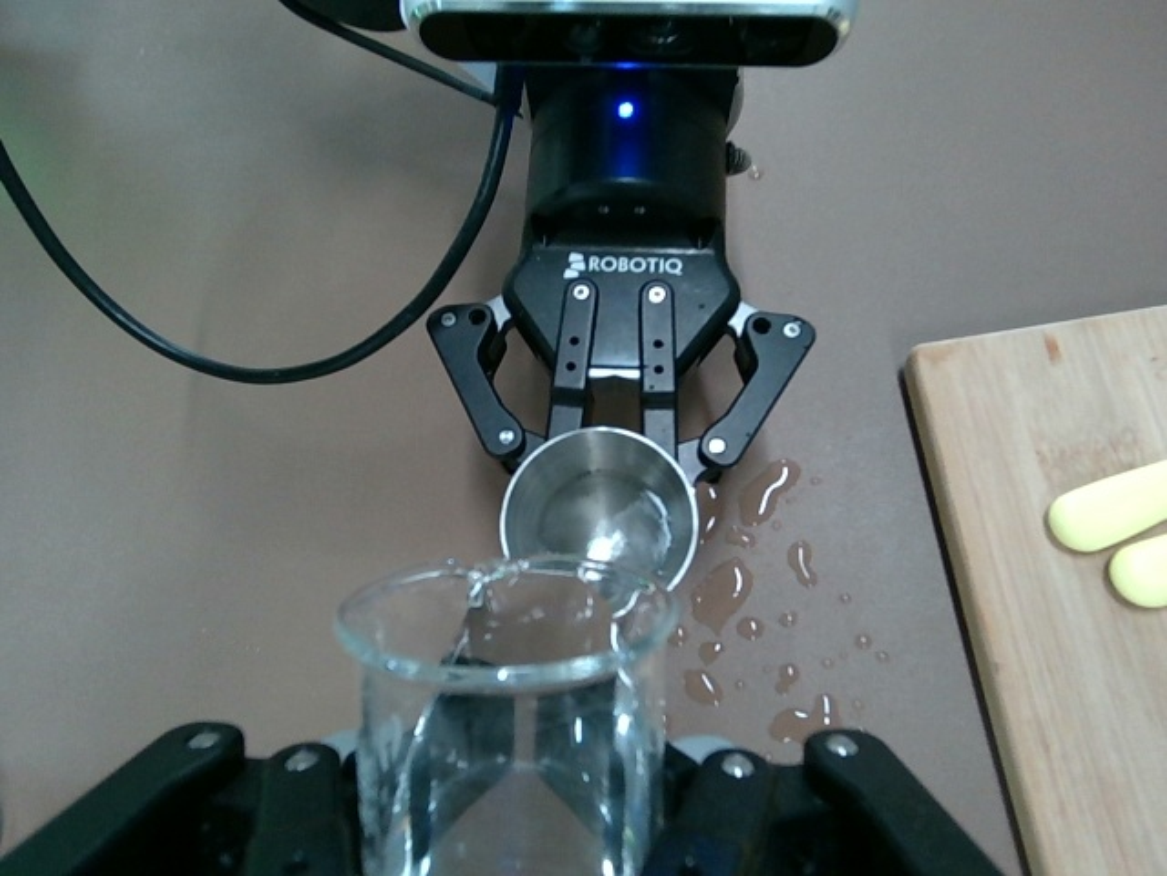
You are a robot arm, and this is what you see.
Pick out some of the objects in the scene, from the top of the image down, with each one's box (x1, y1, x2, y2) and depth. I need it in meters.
1. wooden cutting board: [906, 307, 1167, 876]; 0.244 m
2. light green handle utensil: [1047, 460, 1167, 553]; 0.251 m

